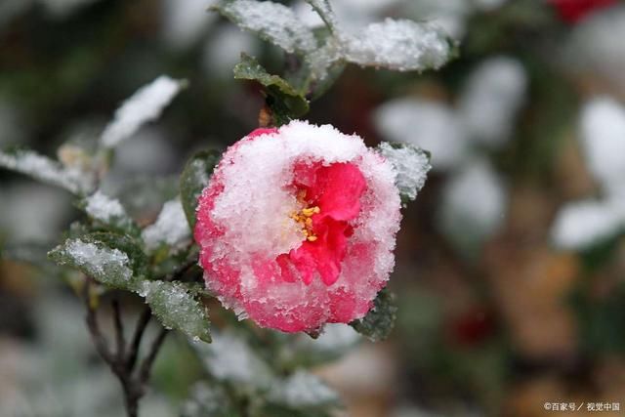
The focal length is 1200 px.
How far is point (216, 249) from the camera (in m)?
0.34
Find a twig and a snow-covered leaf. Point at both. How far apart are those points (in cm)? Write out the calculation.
Twig: at (118, 330), depth ~ 41.4 cm
Snow-covered leaf: at (398, 46), depth ~ 39.5 cm
Difference in the image plane ~ 13.5 cm
Depth difference = 41.4 - 39.5 = 1.9 cm
Straight-line distance = sqrt(difference in the image plane**2 + depth difference**2) = sqrt(13.5**2 + 1.9**2) = 13.6 cm
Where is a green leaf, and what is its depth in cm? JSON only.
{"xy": [104, 259], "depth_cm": 35.2}
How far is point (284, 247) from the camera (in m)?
0.34
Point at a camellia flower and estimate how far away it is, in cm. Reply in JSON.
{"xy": [298, 227], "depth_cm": 34.1}
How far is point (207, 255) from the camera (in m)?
0.35
